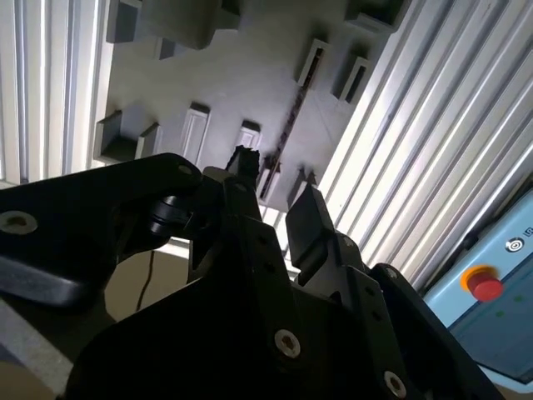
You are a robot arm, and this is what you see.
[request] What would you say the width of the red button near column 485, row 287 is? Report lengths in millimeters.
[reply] 31 mm
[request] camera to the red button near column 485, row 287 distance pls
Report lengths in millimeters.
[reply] 328 mm
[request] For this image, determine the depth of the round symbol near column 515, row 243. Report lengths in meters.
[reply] 0.323 m
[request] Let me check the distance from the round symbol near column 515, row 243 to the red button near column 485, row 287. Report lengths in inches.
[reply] 2.1 in
